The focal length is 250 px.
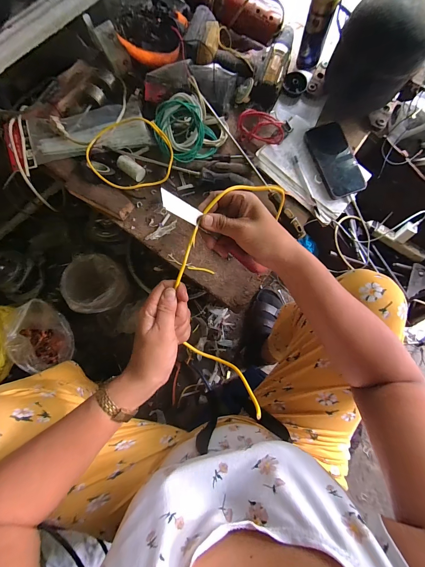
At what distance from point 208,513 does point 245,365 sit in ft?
1.912

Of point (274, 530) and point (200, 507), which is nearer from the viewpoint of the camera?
point (274, 530)

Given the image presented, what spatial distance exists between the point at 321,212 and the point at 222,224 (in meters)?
0.324

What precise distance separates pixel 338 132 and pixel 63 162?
1.839 ft

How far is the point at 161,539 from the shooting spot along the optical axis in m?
0.208

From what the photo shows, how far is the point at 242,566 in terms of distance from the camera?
0.188 m

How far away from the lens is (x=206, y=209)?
30.7cm

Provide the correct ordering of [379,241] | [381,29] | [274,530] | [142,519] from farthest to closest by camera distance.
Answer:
[379,241] > [381,29] > [142,519] > [274,530]

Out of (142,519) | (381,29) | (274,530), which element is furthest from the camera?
(381,29)

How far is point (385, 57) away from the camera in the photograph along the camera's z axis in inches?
18.08

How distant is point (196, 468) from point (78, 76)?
72.4 cm

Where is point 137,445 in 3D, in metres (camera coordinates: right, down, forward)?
(-0.125, 0.270, 0.427)

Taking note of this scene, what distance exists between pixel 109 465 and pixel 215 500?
221 mm

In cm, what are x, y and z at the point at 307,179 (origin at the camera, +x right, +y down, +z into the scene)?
(19.8, -21.8, 53.5)

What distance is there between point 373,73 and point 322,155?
6.20 inches

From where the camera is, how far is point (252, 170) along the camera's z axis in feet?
1.721

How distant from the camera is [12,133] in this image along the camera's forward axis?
1.605 feet

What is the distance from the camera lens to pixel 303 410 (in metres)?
0.428

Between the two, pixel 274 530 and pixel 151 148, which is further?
pixel 151 148

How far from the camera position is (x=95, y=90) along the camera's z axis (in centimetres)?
52.3

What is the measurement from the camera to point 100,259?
0.672 meters

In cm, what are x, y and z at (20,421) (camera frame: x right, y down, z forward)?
(-24.8, 17.8, 32.9)
